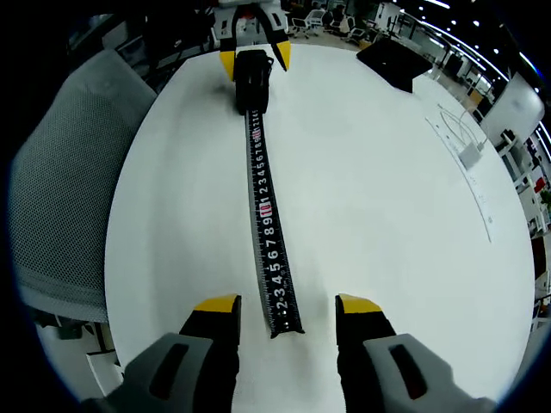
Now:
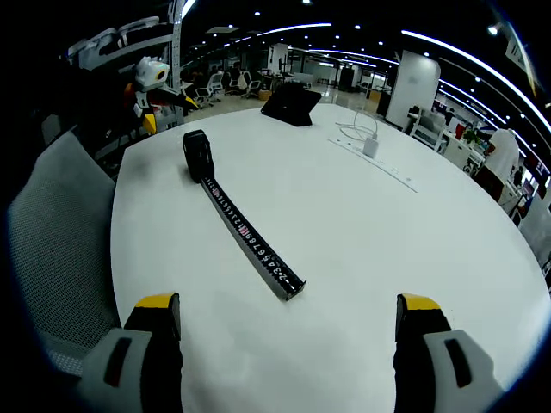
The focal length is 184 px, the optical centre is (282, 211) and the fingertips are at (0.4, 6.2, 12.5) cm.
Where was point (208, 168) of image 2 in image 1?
[260, 98]
